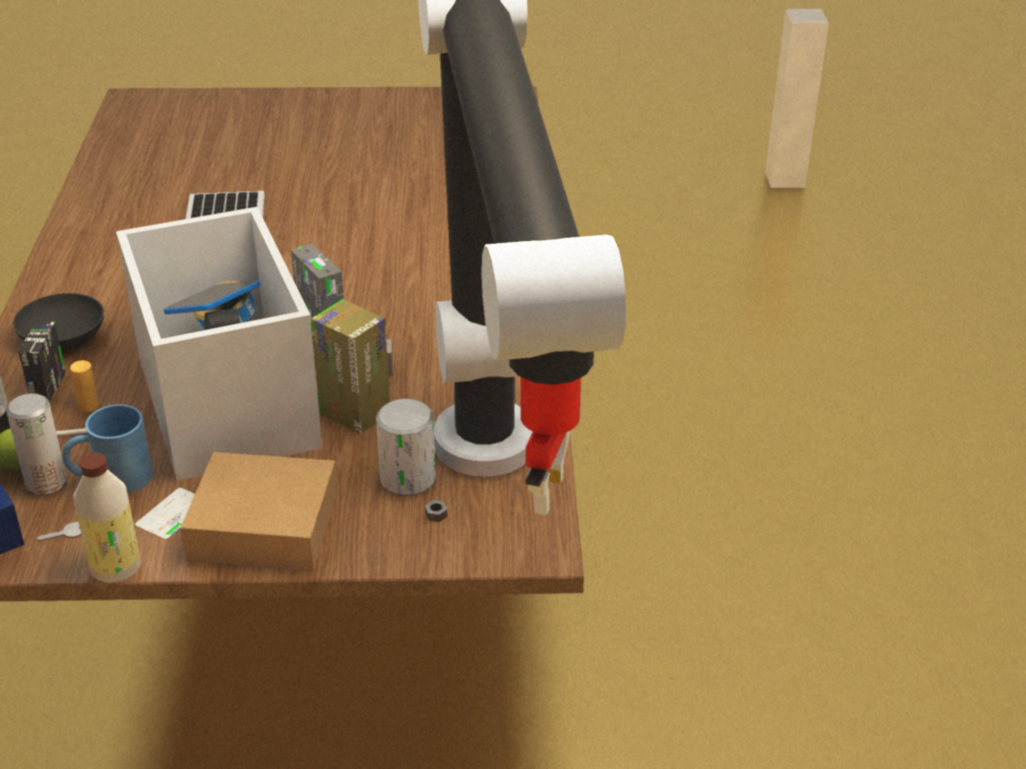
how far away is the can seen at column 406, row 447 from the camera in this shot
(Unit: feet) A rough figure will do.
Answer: 6
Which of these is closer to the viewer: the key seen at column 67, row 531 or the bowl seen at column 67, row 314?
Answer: key
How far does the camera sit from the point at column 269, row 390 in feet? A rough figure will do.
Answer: 6
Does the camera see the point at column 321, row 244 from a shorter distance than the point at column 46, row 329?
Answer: No
